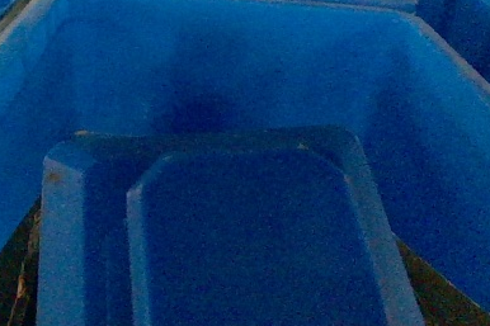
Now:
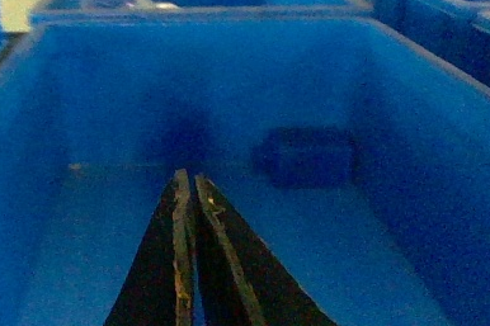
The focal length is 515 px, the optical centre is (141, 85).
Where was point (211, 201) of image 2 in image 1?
on the gripper
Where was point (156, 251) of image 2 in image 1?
on the gripper
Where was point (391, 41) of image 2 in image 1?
[430, 46]
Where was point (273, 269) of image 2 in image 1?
on the gripper
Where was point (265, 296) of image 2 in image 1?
on the gripper
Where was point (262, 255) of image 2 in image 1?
on the gripper
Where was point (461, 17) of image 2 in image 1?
out of view
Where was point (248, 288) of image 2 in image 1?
on the gripper
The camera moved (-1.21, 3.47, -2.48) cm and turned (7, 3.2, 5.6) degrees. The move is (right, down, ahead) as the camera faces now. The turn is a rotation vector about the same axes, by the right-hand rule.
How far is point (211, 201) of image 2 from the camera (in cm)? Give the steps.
Match in image 1: it moves with the camera, so can't triangulate
Estimated depth ≈ 9.3 cm
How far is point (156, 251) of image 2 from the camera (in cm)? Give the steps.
Match in image 1: it moves with the camera, so can't triangulate
Estimated depth ≈ 7.8 cm
